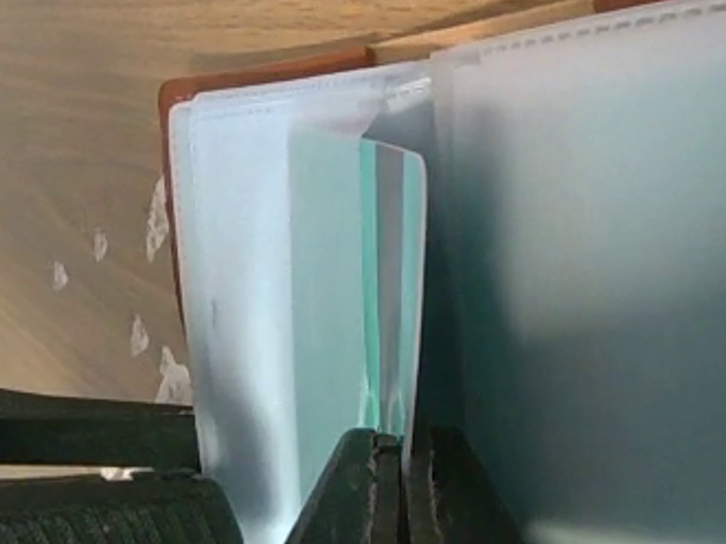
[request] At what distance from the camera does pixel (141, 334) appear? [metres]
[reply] about 0.199 m
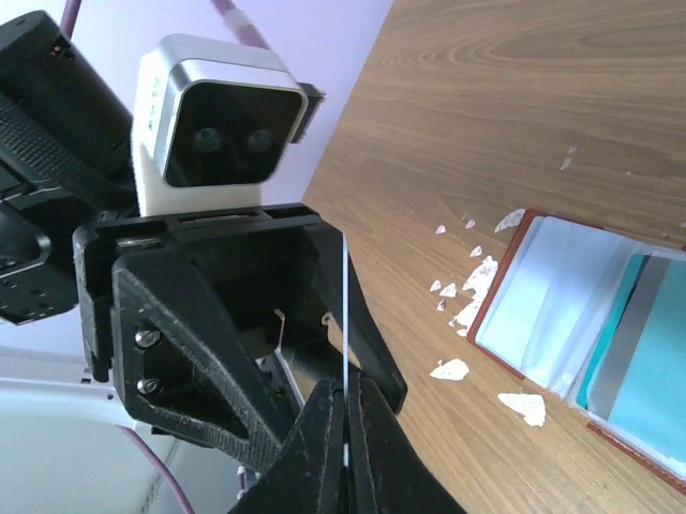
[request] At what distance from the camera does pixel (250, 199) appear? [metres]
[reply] about 0.173 m
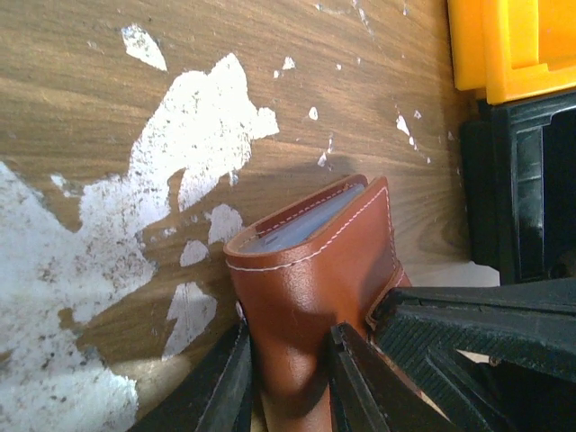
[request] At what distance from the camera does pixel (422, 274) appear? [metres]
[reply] about 0.189 m
